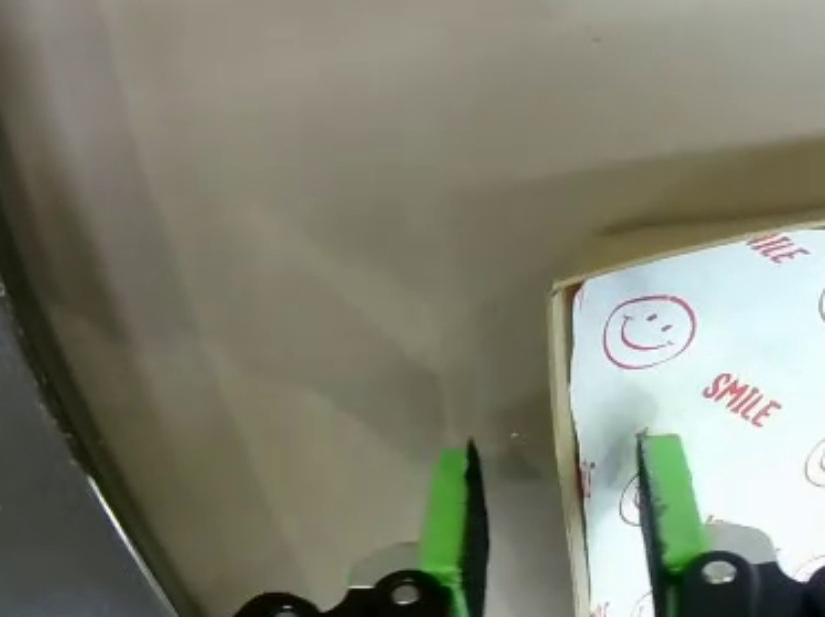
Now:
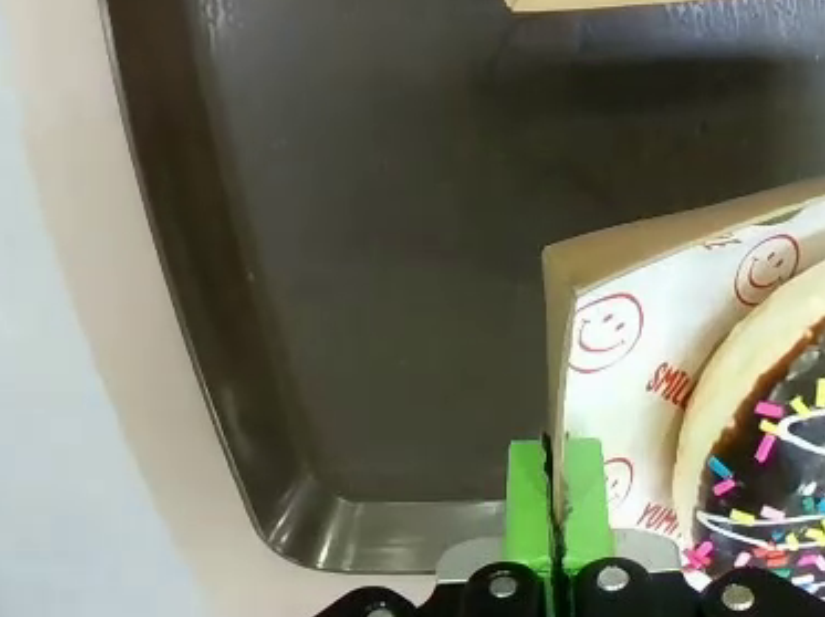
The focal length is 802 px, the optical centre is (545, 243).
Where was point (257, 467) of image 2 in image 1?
out of view
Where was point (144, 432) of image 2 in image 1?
out of view
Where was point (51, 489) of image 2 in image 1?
out of view
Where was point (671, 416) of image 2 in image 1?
moved
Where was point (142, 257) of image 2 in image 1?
out of view
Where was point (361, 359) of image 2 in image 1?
out of view
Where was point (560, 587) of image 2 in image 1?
on the gripper
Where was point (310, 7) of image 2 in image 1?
out of view
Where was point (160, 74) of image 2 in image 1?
out of view
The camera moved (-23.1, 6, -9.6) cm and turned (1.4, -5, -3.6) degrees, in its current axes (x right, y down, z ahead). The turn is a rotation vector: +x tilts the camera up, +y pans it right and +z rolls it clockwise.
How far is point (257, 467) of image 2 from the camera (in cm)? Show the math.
Same point in image 1: out of view, so can't triangulate
Depth by eye ≈ 30.0 cm
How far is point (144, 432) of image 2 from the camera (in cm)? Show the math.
Same point in image 1: out of view, so can't triangulate
Depth by eye ≈ 31.5 cm
